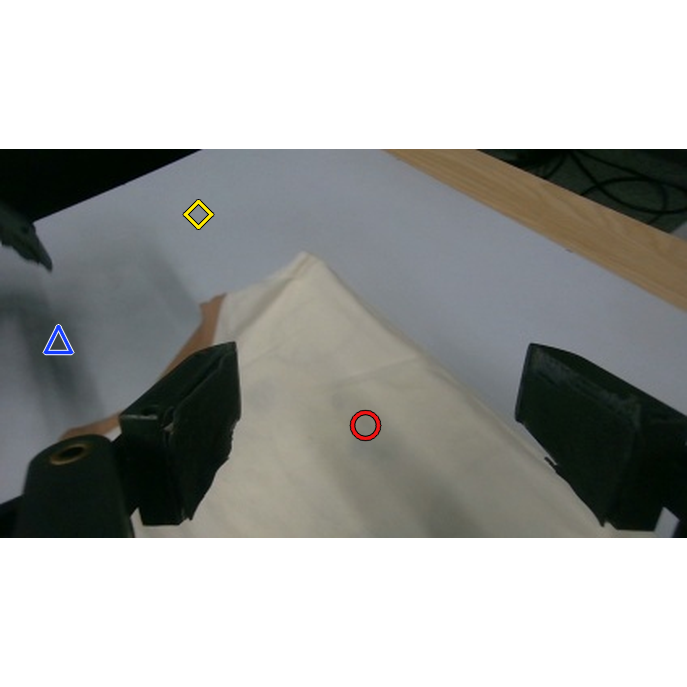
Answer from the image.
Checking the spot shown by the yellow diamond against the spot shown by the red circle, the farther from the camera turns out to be the spot shown by the yellow diamond.
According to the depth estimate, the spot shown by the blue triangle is 28.1 centimetres from the camera.
